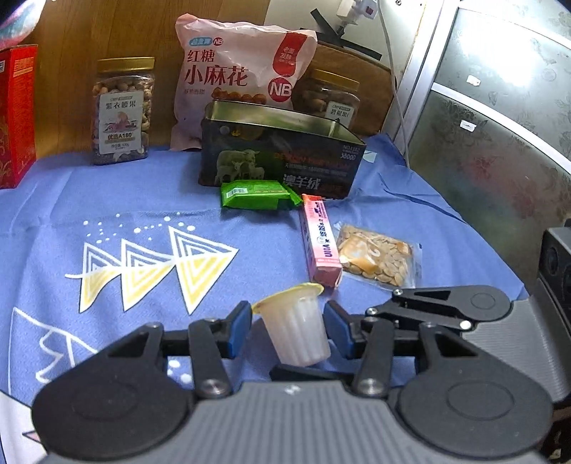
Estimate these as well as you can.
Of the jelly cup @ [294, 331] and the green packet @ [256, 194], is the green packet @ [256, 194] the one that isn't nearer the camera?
yes
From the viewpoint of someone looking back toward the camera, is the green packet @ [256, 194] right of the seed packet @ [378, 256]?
yes
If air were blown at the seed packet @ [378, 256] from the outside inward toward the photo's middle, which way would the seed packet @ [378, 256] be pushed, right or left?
left
